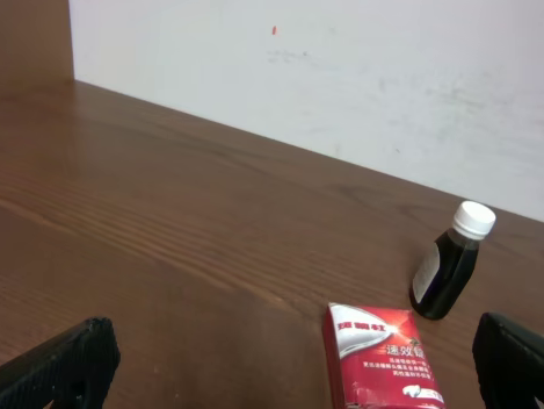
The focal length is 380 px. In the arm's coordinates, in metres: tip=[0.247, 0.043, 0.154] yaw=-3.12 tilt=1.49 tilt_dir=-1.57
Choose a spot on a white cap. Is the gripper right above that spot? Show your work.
White cap: at (473, 216)
Spot straight below the gripper: below the image
Error right in the image ≈ 0.170 m
Error up in the image ≈ 0.193 m
Image right, in the arm's axes = (cos(yaw), sin(yaw)) = (cos(-3.12), sin(-3.12)) = (-1.000, -0.022)
Image up, in the arm's axes = (-sin(yaw), cos(yaw)) = (0.022, -1.000)
Move = error right × image right + error up × image up = 0.170 × (-1.000, -0.022) + 0.193 × (0.022, -1.000) = (-0.166, -0.197) m
New position = tip + move = (0.247, 0.043) + (-0.166, -0.197) = (0.081, -0.154) m
Distance to move = √((-0.166)² + (-0.197)²) = 0.258 m
Lined up (within 0.02 m)? 0.258 ≥ 0.02, so no
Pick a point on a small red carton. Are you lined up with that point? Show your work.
Small red carton: at (381, 372)
Spot straight below the gripper: below the image
Error right in the image ≈ 0.094 m
Error up in the image ≈ 0.089 m
Image right, in the arm's axes = (cos(yaw), sin(yaw)) = (cos(-3.12), sin(-3.12)) = (-1.000, -0.022)
Image up, in the arm's axes = (-sin(yaw), cos(yaw)) = (0.022, -1.000)
Move = error right × image right + error up × image up = 0.094 × (-1.000, -0.022) + 0.089 × (0.022, -1.000) = (-0.092, -0.091) m
New position = tip + move = (0.247, 0.043) + (-0.092, -0.091) = (0.155, -0.048) m
Distance to move = √((-0.092)² + (-0.091)²) = 0.129 m
Lined up (within 0.02 m)? 0.129 ≥ 0.02, so no
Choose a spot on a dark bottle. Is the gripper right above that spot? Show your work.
Dark bottle: at (448, 265)
Spot straight below the gripper: below the image
Error right in the image ≈ 0.169 m
Error up in the image ≈ 0.187 m
Image right, in the arm's axes = (cos(yaw), sin(yaw)) = (cos(-3.12), sin(-3.12)) = (-1.000, -0.022)
Image up, in the arm's axes = (-sin(yaw), cos(yaw)) = (0.022, -1.000)
Move = error right × image right + error up × image up = 0.169 × (-1.000, -0.022) + 0.187 × (0.022, -1.000) = (-0.165, -0.191) m
New position = tip + move = (0.247, 0.043) + (-0.165, -0.191) = (0.082, -0.148) m
Distance to move = √((-0.165)² + (-0.191)²) = 0.252 m
Lined up (within 0.02 m)? 0.252 ≥ 0.02, so no
